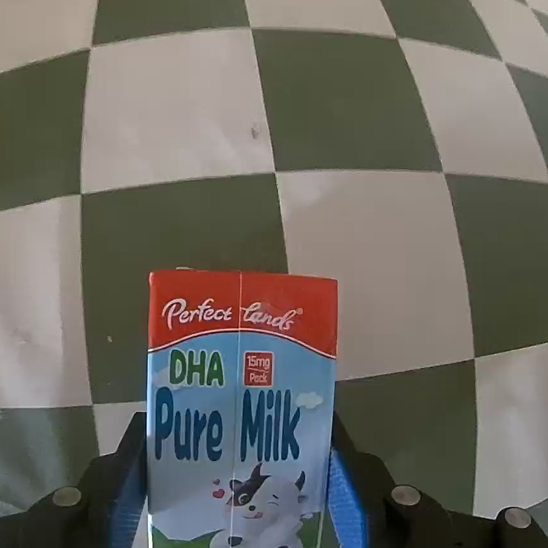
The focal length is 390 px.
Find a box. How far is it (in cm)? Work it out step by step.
Location: (243, 349)
Edges: (147, 422), (331, 426)
Apparent size = sqrt((331 - 147)^2 + (426 - 422)^2) = 184 px
Actual size ≈ 4.6 cm
Depth = focal length * actual size / apparent size = 390 * 4.6 / 184 = 9.7 cm
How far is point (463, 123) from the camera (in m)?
0.15
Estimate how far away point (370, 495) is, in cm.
7.4
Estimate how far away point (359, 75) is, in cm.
15.1
